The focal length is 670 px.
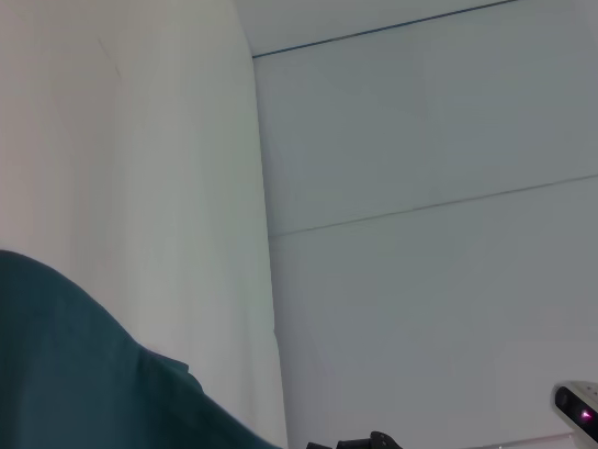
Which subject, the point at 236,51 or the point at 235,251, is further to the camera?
the point at 236,51

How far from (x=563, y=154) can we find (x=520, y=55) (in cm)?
21.2

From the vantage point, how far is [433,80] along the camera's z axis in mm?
1197

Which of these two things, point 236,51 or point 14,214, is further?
point 236,51

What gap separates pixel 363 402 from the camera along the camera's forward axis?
0.974m

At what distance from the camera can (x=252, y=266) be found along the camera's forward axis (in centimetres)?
92.4

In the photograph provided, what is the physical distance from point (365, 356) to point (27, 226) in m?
0.734

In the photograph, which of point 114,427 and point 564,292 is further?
point 564,292

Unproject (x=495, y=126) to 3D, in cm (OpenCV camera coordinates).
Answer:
(33.2, -16.5, 113.4)

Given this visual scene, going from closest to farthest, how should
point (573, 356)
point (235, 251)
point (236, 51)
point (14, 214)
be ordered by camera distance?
point (14, 214) → point (235, 251) → point (573, 356) → point (236, 51)

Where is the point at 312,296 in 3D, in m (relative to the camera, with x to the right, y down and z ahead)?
(0.021, 0.115, 1.060)

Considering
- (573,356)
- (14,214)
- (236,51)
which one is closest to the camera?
(14,214)

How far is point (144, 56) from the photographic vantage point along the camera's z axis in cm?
59.3

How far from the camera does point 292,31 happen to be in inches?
48.97

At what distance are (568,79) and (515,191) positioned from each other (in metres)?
0.236

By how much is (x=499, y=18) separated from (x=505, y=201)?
14.83 inches

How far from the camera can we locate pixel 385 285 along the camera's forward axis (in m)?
1.046

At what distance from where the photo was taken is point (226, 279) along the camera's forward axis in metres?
0.748

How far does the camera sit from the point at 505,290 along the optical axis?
1008 mm

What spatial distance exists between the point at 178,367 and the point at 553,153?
0.804 metres

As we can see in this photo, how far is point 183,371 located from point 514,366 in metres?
0.592

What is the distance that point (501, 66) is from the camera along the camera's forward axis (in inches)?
46.57

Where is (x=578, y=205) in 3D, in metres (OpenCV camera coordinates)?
(0.435, -0.029, 1.047)
